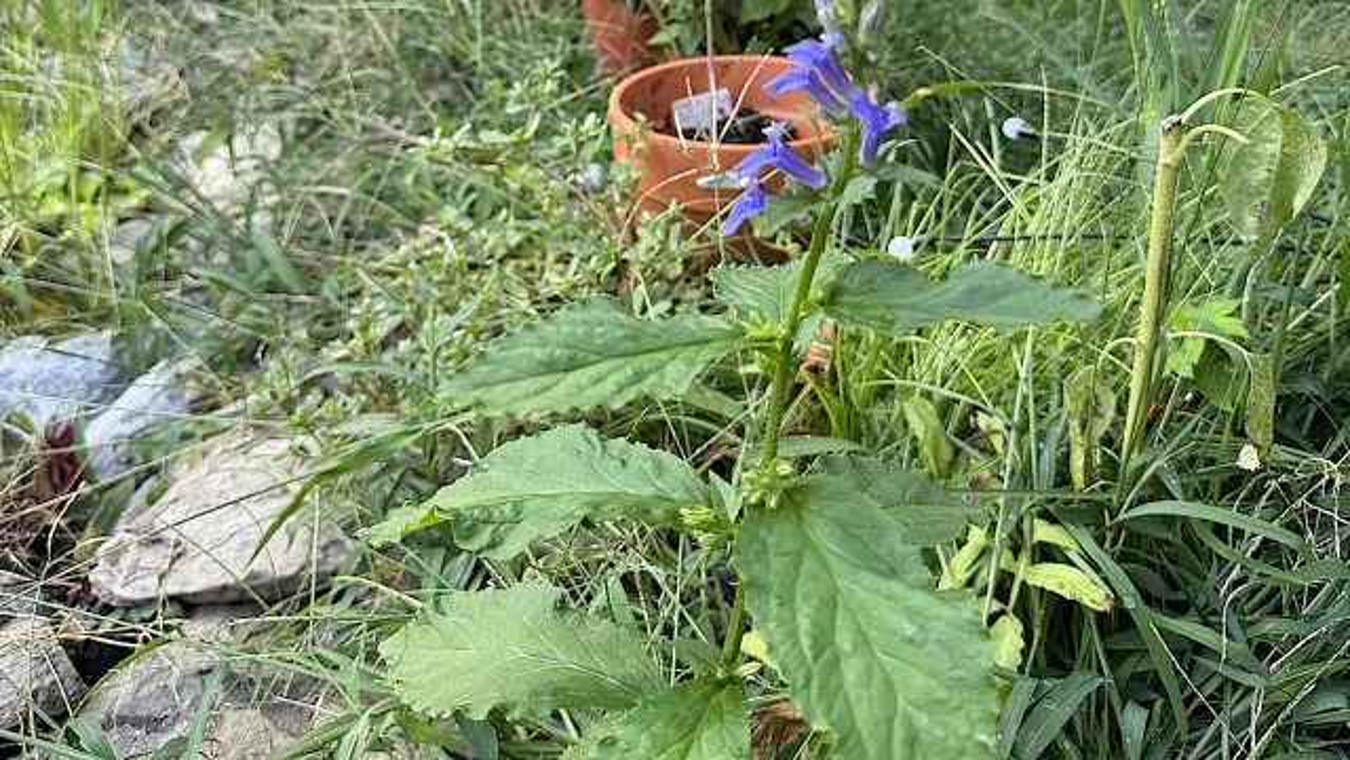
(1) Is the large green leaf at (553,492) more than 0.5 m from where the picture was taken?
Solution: yes
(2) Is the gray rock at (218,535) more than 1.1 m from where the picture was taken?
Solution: yes
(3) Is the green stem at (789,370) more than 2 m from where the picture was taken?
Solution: no
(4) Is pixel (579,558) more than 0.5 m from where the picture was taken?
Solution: yes
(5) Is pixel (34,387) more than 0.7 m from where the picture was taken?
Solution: yes
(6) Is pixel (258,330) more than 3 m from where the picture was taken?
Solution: no
